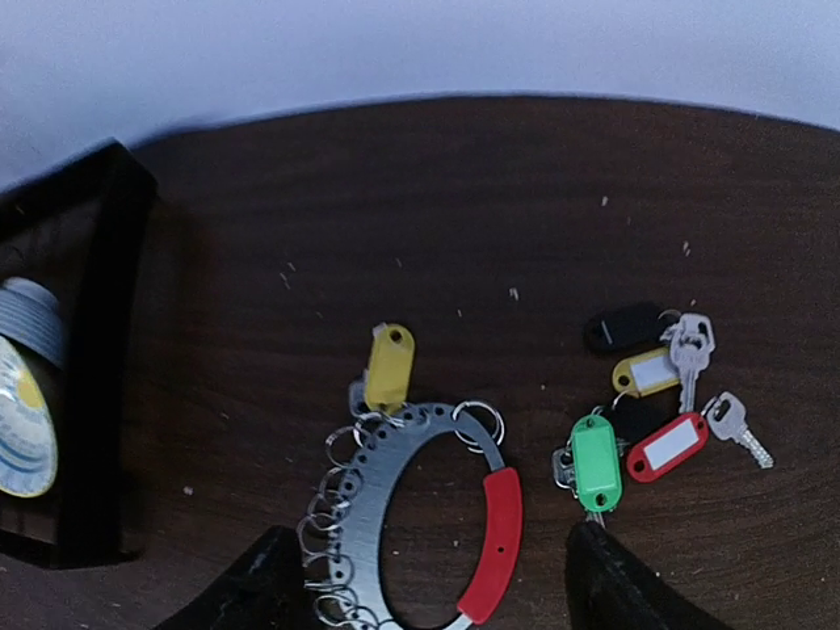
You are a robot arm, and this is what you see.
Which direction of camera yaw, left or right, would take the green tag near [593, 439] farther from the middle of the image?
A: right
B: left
B: left
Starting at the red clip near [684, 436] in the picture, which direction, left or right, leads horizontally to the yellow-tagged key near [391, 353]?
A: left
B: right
A: left
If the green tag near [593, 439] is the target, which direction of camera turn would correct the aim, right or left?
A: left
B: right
B: right
